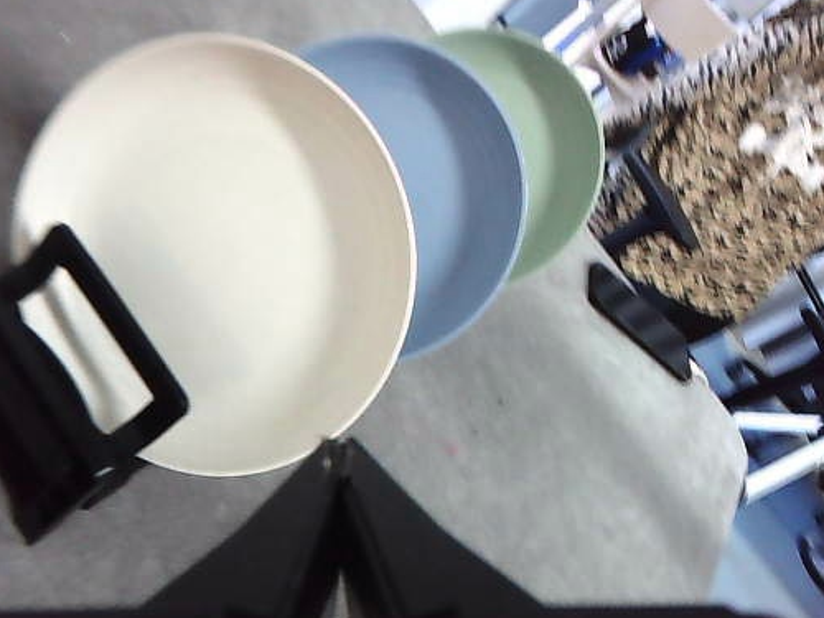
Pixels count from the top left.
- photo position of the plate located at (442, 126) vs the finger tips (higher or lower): higher
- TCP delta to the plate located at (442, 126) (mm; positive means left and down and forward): (-61, -21, 334)
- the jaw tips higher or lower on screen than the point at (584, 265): lower
